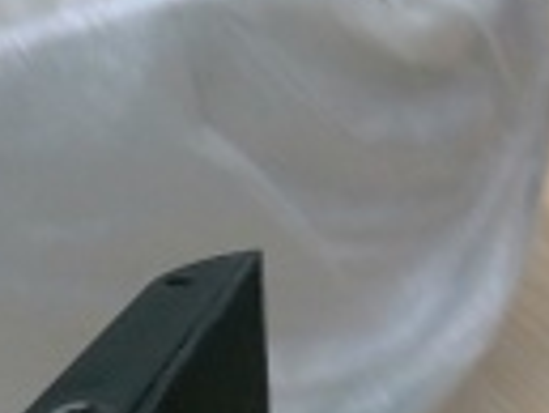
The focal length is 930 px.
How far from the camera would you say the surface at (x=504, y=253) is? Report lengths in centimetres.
21.4 centimetres.
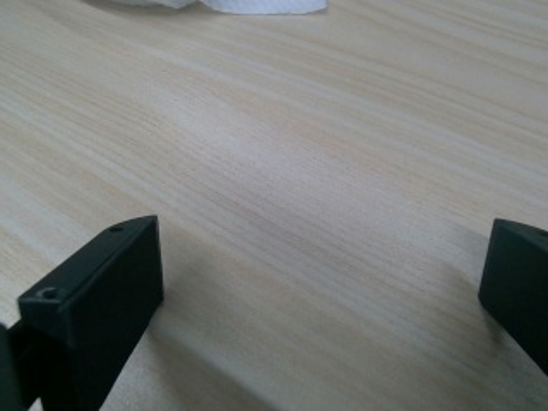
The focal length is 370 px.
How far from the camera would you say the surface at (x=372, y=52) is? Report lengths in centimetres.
14.4 centimetres.
